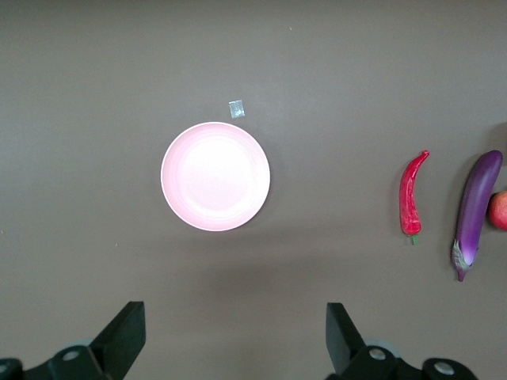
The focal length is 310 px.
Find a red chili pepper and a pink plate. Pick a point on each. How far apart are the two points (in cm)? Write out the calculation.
Red chili pepper: at (410, 223), depth ≈ 56.2 cm
Pink plate: at (215, 166), depth ≈ 56.6 cm
Offset across the image ≈ 37.3 cm
Depth offset = 56.6 - 56.2 = 0.4 cm
Straight-line distance = √(offset across the image² + depth offset²) = √(37.3² + 0.4²) = 37.3 cm
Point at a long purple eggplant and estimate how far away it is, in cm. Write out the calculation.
Position in the image: (485, 172)
Edge pixels: (457, 269), (490, 151)
Apparent span = √((490 - 457)² + (269 - 151)²) = 123 px
Physical span ≈ 22.4 cm
Depth = focal length × physical span / apparent span = 310 × 22.4 / 123 = 56.5 cm
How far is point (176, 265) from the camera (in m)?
0.594
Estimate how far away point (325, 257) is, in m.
0.590
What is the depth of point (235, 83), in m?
0.559
